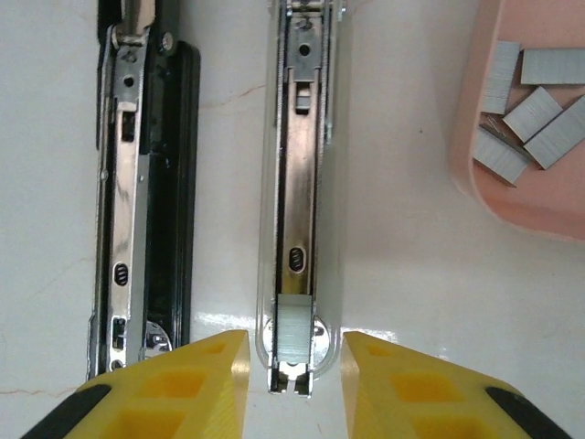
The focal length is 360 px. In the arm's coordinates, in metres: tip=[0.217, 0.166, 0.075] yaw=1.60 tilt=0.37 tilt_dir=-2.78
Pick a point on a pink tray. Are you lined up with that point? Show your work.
Pink tray: pixel (545, 205)
Going straight down, the gripper lands at: (307, 303)
Gap right in the picture ≈ 0.090 m
Gap up in the picture ≈ 0.033 m
Picture right, in the arm's axes = (cos(yaw), sin(yaw)) = (cos(1.60), sin(1.60)) = (-0.029, 1.000)
Picture up, in the arm's axes = (-sin(yaw), cos(yaw)) = (-1.000, -0.029)
Move = gap right × picture right + gap up × picture up = 0.090 × (-0.029, 1.000) + 0.033 × (-1.000, -0.029) = (-0.036, 0.089) m
New position = tip + move = (0.217, 0.166) + (-0.036, 0.089) = (0.181, 0.255) m
Length of the move = √((-0.036)² + 0.089²) = 0.096 m
Lined up (within 0.02 m)? 0.096 ≥ 0.02, so no
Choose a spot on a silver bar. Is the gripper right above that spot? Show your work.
Silver bar: pixel (563, 133)
Going straight down, the gripper lands at: (307, 303)
Gap right in the picture ≈ 0.092 m
Gap up in the picture ≈ 0.060 m
Picture right, in the arm's axes = (cos(yaw), sin(yaw)) = (cos(1.60), sin(1.60)) = (-0.029, 1.000)
Picture up, in the arm's axes = (-sin(yaw), cos(yaw)) = (-1.000, -0.029)
Move = gap right × picture right + gap up × picture up = 0.092 × (-0.029, 1.000) + 0.060 × (-1.000, -0.029) = (-0.063, 0.090) m
New position = tip + move = (0.217, 0.166) + (-0.063, 0.090) = (0.154, 0.256) m
Length of the move = √((-0.063)² + 0.090²) = 0.110 m
Lined up (within 0.02 m)? 0.110 ≥ 0.02, so no
